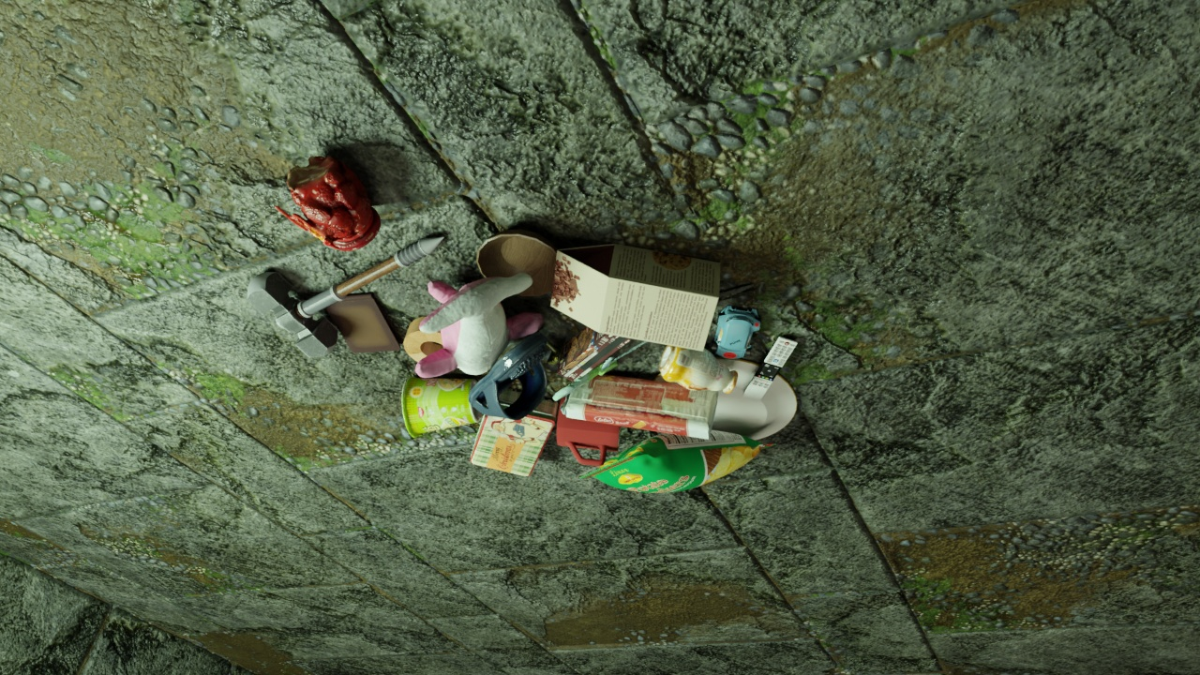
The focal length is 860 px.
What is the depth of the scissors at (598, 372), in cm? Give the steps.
Edge pixels: (552, 398), (644, 343)
Physical size parallel to the image plane ~ 15.3 cm
Size in the image = sqrt((644 - 552)**2 + (398 - 343)**2) = 107 px
Depth = focal length * physical size / size in the image = 860 * 15.3 / 107 = 123.0 cm
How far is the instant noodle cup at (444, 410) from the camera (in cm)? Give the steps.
Edge pixels: (402, 416), (477, 416)
Physical size parallel to the image plane ~ 12.0 cm
Size in the image = 477 - 402 = 75 px
Depth = focal length * physical size / size in the image = 860 * 12.0 / 75 = 137.6 cm
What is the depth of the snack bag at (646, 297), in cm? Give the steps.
Edge pixels: (553, 280), (716, 306)
Physical size parallel to the image plane ~ 21.3 cm
Size in the image = sqrt((716 - 553)**2 + (306 - 280)**2) = 165 px
Depth = focal length * physical size / size in the image = 860 * 21.3 / 165 = 111.0 cm
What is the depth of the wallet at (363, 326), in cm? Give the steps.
Edge pixels: (346, 296), (377, 352)
Physical size parallel to the image plane ~ 9.7 cm
Size in the image = sqrt((377 - 346)**2 + (352 - 296)**2) = 64 px
Depth = focal length * physical size / size in the image = 860 * 9.7 / 64 = 130.3 cm
